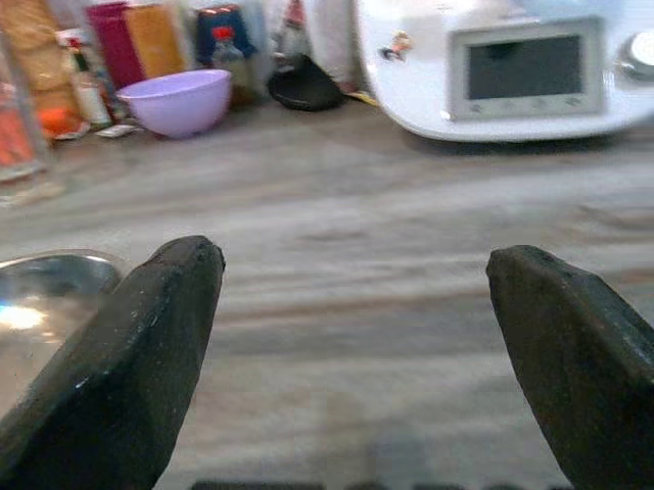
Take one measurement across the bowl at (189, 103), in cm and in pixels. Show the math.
True size ≈ 11.8 cm
Opposite edges: (134, 115), (230, 95)
Size in the image = √((230 − 134)² + (115 − 95)²) = 98 px
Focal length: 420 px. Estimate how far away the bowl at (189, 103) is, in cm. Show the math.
Depth = focal length × true size / size in the image = 420 × 11.8 / 98 = 50.6 cm
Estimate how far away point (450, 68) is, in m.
0.35
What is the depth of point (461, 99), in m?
0.34
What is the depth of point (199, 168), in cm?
40.9
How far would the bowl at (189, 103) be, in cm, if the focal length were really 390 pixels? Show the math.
Depth = focal length × true size / size in the image = 390 × 11.8 / 98 = 47.0 cm
